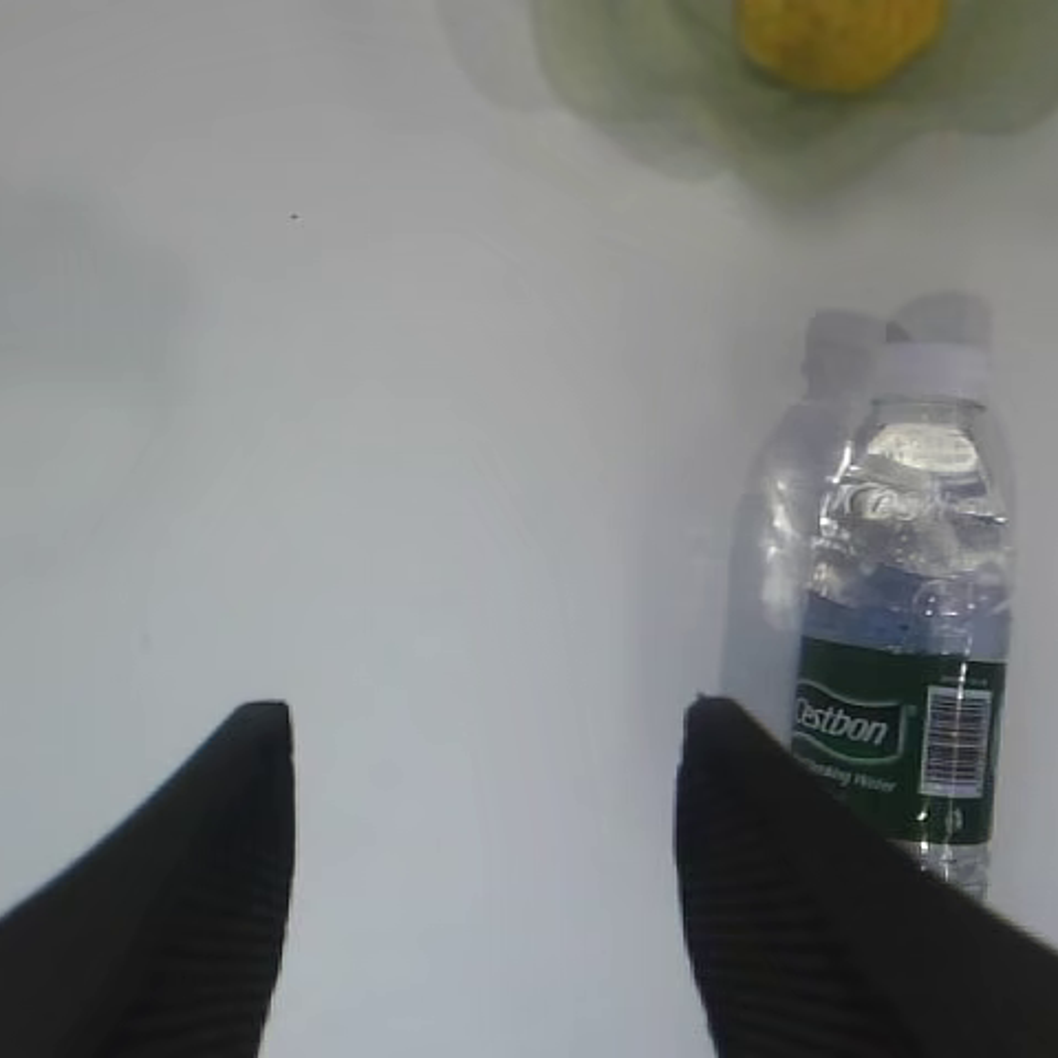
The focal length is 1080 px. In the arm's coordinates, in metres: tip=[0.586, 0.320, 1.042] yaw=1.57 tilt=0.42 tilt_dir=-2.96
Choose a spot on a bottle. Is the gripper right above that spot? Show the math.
Bottle: pixel (907, 633)
Spot straight below the gripper: (534, 617)
Error right in the picture ≈ 0.109 m
Error up in the picture ≈ 0.000 m
Picture right, in the arm's axes = (cos(yaw), sin(yaw)) = (cos(1.57), sin(1.57)) = (0.001, 1.000)
Picture up, in the arm's axes = (-sin(yaw), cos(yaw)) = (-1.000, 0.001)
Move = error right × picture right + error up × picture up = 0.109 × (0.001, 1.000) + 0.000 × (-1.000, 0.001) = (0.000, 0.109) m
Target = tip + move = (0.586, 0.320) + (0.000, 0.109) = (0.586, 0.429) m
Distance to move = √(0.000² + 0.109²) = 0.109 m
Lined up (within 0.02 m)? 0.109 ≥ 0.02, so no
